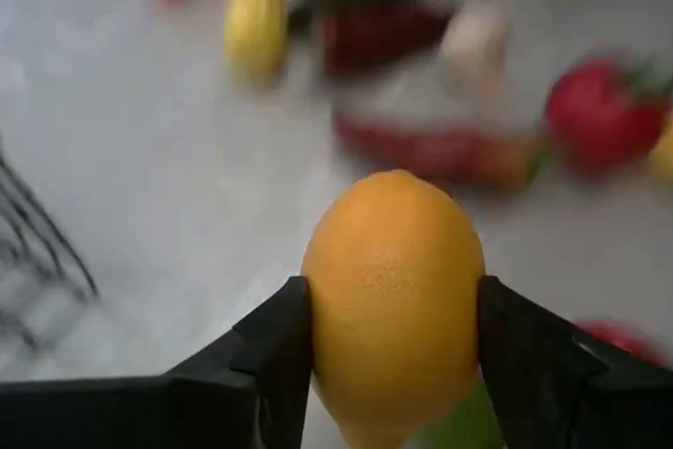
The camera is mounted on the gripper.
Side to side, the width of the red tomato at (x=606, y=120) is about 7.4 cm.
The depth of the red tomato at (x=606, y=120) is 25.3 cm.
